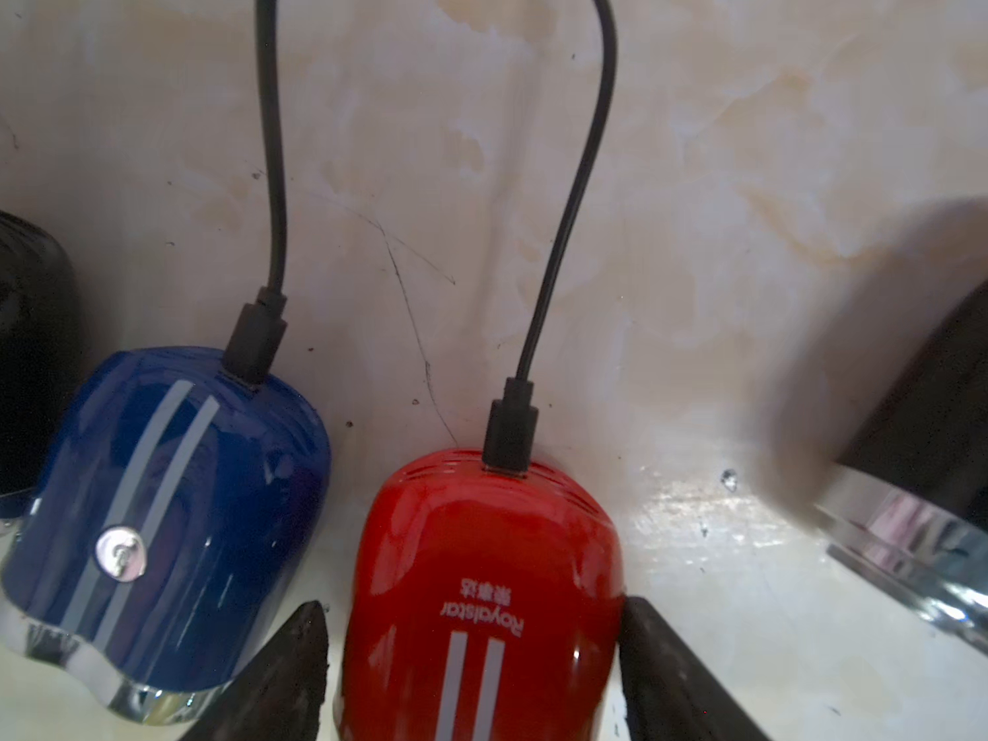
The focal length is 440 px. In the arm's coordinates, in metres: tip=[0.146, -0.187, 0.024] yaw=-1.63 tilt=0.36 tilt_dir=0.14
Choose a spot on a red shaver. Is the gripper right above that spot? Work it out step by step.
Red shaver: pixel (478, 618)
Going straight down, the gripper lands at: (464, 632)
Offset right in the picture ≈ 0.003 m
Offset up in the picture ≈ 0.012 m
Picture right, in the arm's axes = (cos(yaw), sin(yaw)) = (cos(-1.63), sin(-1.63)) = (-0.059, -0.998)
Picture up, in the arm's axes = (-sin(yaw), cos(yaw)) = (0.998, -0.059)
Move = offset right · picture right + offset up · picture up = 0.003 · (-0.059, -0.998) + 0.012 · (0.998, -0.059) = (0.012, -0.004) m
Goal = tip + move = (0.146, -0.187) + (0.012, -0.004) = (0.158, -0.191) m
Length of the move = √(0.012² + (-0.004)²) = 0.013 m
Lined up (within 0.02 m)? 0.013 < 0.02, so yes
